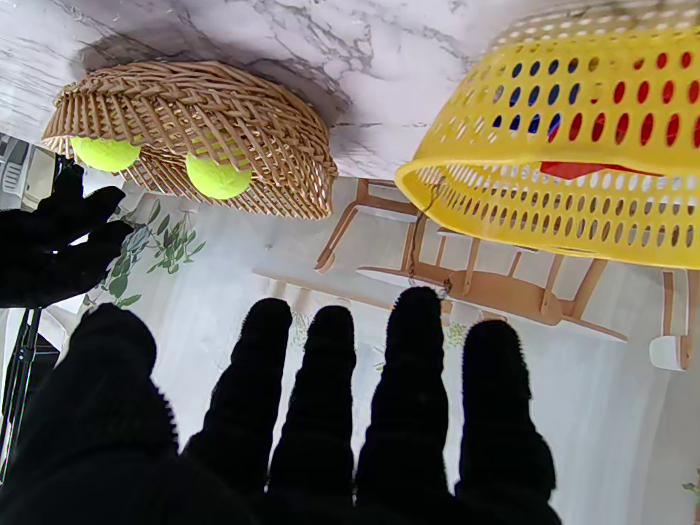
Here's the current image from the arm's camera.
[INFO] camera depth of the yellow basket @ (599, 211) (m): 0.28
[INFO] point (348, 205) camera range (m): 0.80
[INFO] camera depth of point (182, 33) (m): 0.25
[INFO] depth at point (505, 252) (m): 0.70
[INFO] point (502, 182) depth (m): 0.29
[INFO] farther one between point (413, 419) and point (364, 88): point (364, 88)
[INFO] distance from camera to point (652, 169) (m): 0.14
